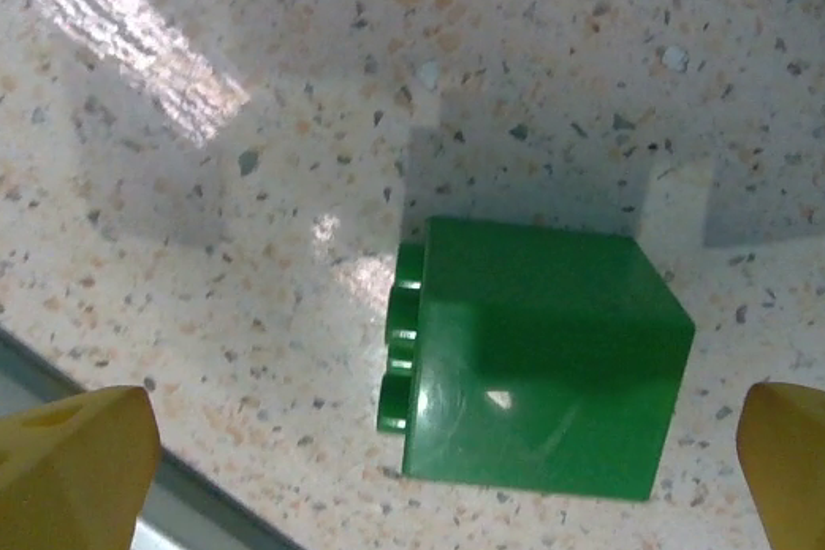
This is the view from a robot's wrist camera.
Question: The green lego less wide than 90 millimeters?
Answer: Yes.

